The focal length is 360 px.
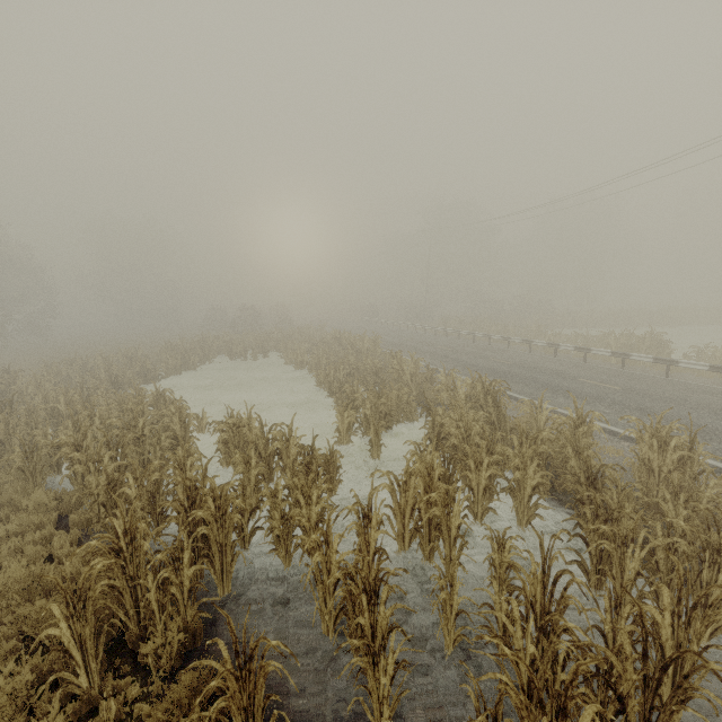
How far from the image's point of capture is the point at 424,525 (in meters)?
6.07

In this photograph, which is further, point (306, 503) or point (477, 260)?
point (477, 260)

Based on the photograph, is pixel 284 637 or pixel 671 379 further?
pixel 671 379

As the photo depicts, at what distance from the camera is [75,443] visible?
26.9 ft

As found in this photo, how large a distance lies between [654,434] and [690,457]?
23.5 inches

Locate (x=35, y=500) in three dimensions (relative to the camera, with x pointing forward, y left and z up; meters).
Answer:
(7.56, 6.82, -2.92)

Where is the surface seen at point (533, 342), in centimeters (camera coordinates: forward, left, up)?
(2286, -1089, 118)

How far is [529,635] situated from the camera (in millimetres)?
3389

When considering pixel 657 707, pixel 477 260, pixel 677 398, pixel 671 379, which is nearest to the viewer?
pixel 657 707

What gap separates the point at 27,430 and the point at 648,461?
15.9 meters

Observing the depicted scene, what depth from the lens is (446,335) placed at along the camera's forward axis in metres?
32.8

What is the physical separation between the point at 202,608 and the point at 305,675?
198 centimetres

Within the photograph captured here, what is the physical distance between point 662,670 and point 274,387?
19.5 m

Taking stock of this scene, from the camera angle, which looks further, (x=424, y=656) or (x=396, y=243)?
(x=396, y=243)

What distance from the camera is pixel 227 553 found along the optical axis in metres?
5.61

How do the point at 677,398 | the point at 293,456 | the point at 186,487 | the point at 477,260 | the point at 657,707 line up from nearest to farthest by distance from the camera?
1. the point at 657,707
2. the point at 186,487
3. the point at 293,456
4. the point at 677,398
5. the point at 477,260

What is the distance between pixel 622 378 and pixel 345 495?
1354 cm

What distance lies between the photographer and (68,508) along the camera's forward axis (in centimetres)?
791

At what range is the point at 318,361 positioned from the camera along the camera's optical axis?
21016mm

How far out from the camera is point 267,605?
5473mm

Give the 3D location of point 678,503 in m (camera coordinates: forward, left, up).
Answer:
(5.38, -4.74, -2.13)
